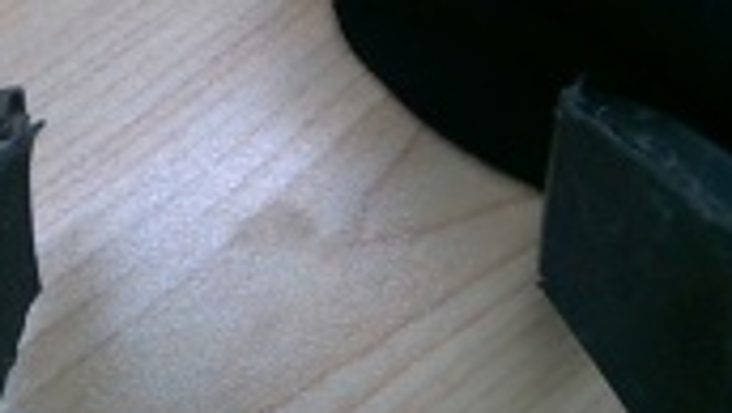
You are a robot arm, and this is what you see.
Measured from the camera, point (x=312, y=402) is 12.0 centimetres away.
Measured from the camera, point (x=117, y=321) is 11.8 centimetres away.
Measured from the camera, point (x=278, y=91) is 13.2 centimetres away.
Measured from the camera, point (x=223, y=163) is 12.7 centimetres away.
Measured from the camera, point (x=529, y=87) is 11.9 centimetres away.
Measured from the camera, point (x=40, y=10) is 12.9 centimetres away.
